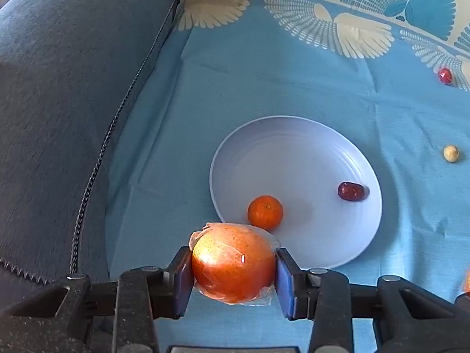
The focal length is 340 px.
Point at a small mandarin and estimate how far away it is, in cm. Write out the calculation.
Location: (265, 211)
Edges: (249, 204), (282, 220)
Apparent size = sqrt((282 - 249)^2 + (220 - 204)^2) = 37 px
True size ≈ 3.7 cm
Depth = focal length * true size / apparent size = 340 * 3.7 / 37 = 34.0 cm
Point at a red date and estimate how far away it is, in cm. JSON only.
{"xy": [350, 191], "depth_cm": 37.1}
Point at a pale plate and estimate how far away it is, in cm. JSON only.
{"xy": [303, 152], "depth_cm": 40.7}
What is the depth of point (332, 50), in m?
0.547
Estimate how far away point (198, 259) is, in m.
0.127
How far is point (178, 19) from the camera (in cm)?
55.4
